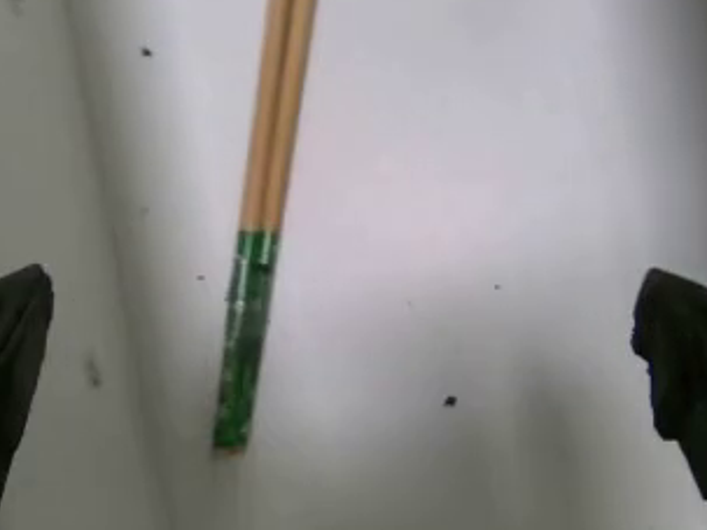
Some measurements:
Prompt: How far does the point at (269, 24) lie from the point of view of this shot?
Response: Close to 0.259 m.

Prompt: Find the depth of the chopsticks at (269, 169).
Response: About 0.256 m from the camera.

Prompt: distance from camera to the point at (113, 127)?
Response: Roughly 0.255 m from the viewpoint.

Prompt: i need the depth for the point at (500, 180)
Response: Looks like 0.260 m.

